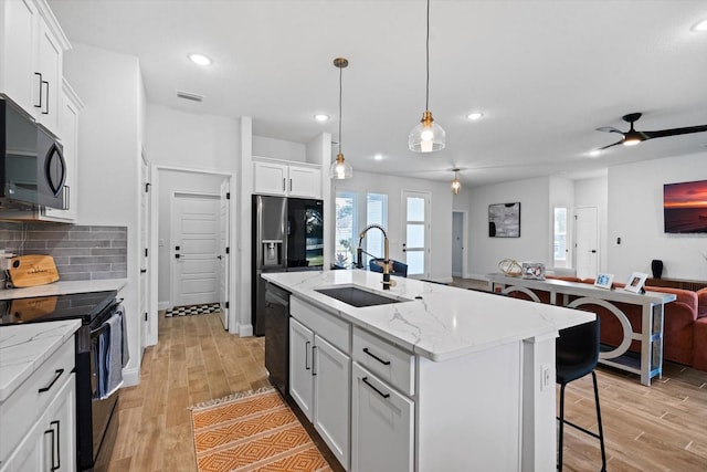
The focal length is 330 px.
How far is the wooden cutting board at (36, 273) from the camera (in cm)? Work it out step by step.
Edge pixels: (7, 273), (57, 267)
True size ≈ 34.7 cm
Size in pixels = √((57 − 7)² + (273 − 267)²) = 50 px
Depth = focal length × true size / size in pixels = 330 × 34.7 / 50 = 229.0 cm
